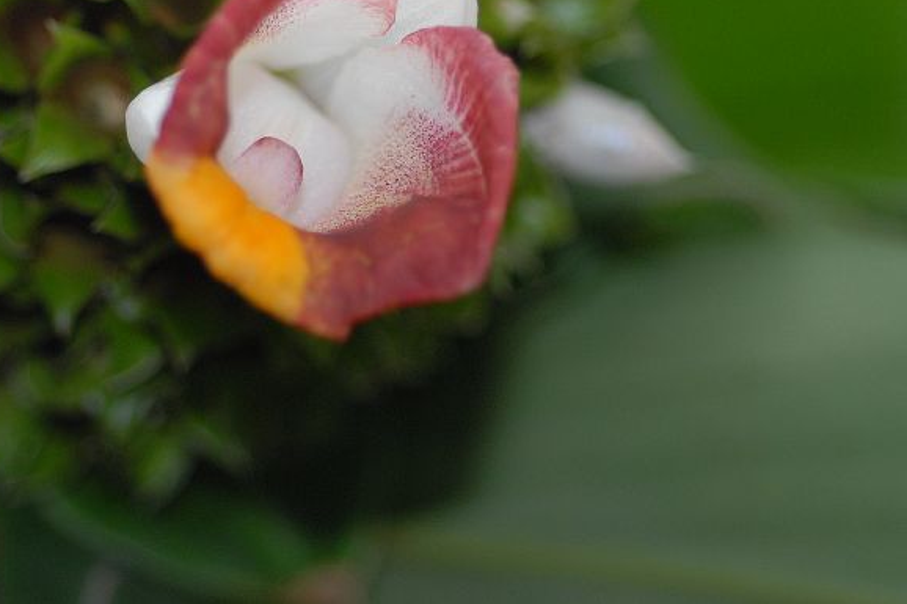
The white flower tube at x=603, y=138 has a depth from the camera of 0.271 m.
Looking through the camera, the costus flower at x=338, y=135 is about 0.209 m away.
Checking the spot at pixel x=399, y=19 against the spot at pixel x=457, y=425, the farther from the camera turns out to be the spot at pixel x=457, y=425.
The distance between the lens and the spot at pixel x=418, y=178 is 0.205 m.
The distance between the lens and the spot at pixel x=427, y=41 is 0.204 m.
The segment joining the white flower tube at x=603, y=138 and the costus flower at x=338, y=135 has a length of 0.067 m.
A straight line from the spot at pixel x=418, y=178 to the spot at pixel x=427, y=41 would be 0.011 m long.
